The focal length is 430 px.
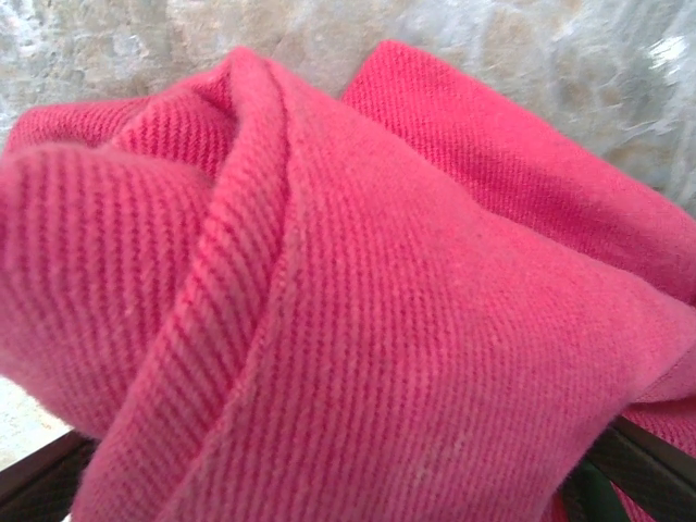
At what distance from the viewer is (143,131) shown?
6.7 centimetres

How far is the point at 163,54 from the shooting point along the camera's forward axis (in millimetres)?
96

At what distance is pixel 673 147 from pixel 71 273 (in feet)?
0.46

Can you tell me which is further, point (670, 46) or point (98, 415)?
point (670, 46)

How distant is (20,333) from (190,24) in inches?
2.94

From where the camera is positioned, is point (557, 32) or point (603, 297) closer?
point (603, 297)

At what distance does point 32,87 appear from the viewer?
0.319 feet

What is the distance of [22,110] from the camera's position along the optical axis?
0.326 ft

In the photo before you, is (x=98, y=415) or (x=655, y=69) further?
(x=655, y=69)

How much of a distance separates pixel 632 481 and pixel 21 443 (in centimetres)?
18.6

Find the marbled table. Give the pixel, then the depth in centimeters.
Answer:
[522, 44], 9.9 centimeters

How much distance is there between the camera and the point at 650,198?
10.7 centimetres

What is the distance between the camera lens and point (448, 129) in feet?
0.33

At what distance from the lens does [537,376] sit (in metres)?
0.07

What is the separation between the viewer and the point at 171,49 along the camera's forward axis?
95 millimetres

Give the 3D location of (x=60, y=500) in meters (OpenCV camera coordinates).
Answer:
(-0.043, 0.036, 0.064)

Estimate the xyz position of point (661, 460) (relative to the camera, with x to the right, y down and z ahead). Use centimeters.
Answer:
(4.6, 2.9, 6.1)

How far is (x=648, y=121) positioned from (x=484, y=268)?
3.14 inches
